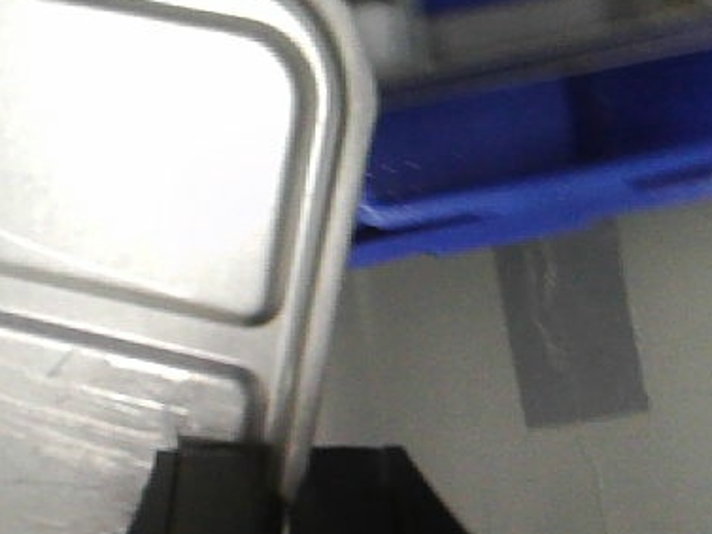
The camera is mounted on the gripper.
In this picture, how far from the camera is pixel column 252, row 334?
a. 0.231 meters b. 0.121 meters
b.

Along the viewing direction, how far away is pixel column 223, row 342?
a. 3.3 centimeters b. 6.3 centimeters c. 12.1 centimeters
c.

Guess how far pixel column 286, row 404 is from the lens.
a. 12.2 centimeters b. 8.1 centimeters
a.

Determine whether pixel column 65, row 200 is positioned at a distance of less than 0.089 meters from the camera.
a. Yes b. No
b.

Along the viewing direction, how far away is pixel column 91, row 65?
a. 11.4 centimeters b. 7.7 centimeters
a.

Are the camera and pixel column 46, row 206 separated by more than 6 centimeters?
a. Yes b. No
a.

